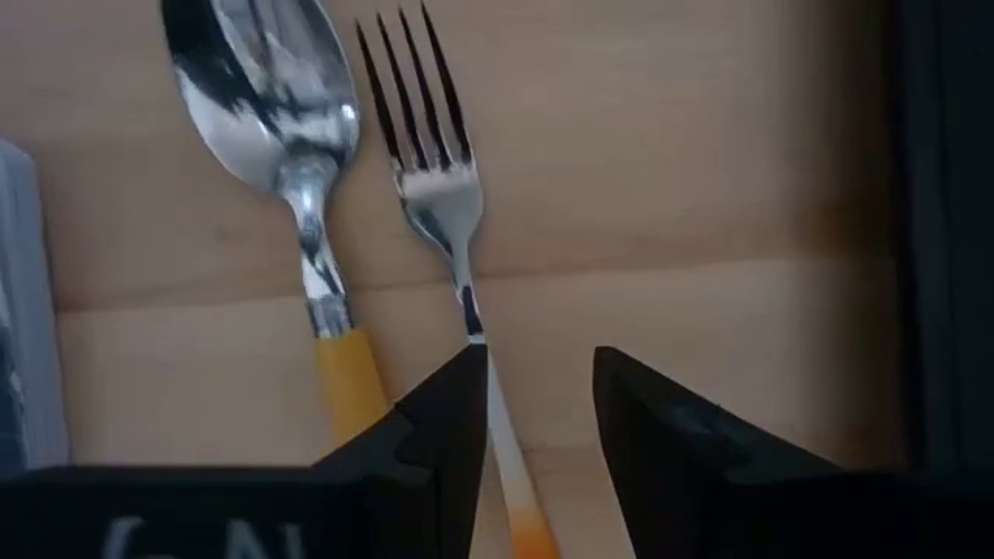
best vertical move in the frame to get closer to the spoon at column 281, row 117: up
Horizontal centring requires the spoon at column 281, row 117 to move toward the right.
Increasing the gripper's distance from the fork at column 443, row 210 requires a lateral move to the right.
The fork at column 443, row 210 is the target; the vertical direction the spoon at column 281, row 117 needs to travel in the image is down.
